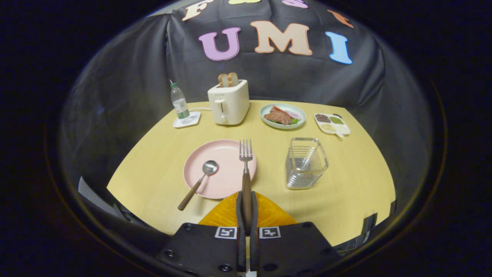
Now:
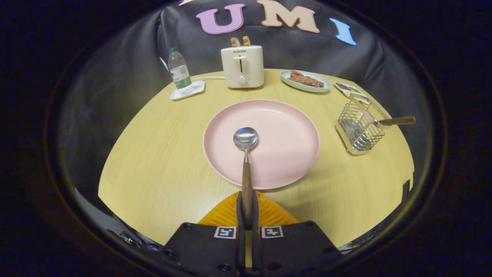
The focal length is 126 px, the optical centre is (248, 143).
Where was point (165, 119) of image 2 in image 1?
[167, 144]
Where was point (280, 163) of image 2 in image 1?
[225, 187]
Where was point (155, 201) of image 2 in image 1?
[153, 197]
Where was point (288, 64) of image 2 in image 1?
[278, 92]
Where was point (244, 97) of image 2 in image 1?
[224, 133]
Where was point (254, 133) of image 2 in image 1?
[216, 165]
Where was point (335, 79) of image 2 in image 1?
[321, 108]
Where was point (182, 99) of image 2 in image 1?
[181, 128]
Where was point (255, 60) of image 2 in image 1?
[232, 102]
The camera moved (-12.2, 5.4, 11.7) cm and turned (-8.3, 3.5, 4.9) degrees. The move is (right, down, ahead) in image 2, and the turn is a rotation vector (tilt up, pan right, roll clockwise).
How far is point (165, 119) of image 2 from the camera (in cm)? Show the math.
Same point in image 1: (167, 144)
Lens distortion: too large to triangulate
Estimated depth ≈ 31.9 cm
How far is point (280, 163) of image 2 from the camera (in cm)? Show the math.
Same point in image 1: (225, 187)
Lens distortion: too large to triangulate
Estimated depth ≈ 20.0 cm
